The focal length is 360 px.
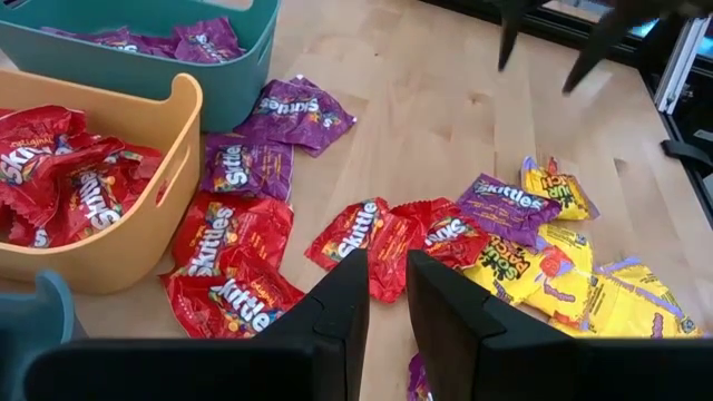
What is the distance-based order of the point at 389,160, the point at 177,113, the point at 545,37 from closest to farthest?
the point at 177,113
the point at 389,160
the point at 545,37

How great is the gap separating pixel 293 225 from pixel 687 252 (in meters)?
0.363

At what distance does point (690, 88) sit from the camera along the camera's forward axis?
21.91 inches

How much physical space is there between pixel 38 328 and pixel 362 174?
23.4 cm

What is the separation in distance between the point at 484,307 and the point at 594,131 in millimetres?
455

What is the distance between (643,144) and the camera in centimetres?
43.2

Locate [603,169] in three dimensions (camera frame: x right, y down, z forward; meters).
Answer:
(0.263, -0.037, 0.386)

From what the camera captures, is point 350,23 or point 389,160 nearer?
point 389,160

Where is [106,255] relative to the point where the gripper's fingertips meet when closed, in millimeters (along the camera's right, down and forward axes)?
(-134, 6, 65)

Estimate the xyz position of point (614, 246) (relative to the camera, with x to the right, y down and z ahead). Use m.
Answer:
(0.229, 0.038, 0.322)

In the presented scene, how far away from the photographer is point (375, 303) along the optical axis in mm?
249

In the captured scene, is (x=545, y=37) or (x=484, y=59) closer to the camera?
(x=484, y=59)

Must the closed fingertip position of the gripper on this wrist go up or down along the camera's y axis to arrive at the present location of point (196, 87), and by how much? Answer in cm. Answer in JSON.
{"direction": "up", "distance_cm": 9.4}

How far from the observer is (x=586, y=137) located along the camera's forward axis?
1.372 ft

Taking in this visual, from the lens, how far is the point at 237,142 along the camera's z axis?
0.308 metres

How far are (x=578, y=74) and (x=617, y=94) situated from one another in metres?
0.281

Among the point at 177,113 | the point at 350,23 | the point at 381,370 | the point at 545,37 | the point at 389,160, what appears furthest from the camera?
the point at 545,37

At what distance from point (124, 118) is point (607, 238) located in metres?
0.416

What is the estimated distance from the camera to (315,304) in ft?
0.228

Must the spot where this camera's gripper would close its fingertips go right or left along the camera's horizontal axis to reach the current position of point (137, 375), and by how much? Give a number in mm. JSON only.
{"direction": "left", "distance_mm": 32}

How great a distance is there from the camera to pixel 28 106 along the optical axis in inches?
10.32

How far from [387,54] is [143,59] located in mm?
288

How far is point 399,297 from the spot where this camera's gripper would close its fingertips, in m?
0.153

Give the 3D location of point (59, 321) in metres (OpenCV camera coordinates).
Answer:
(-0.140, 0.055, 0.167)

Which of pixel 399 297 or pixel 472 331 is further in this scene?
pixel 399 297

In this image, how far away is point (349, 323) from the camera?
0.063 m

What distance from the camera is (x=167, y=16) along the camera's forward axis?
353 mm
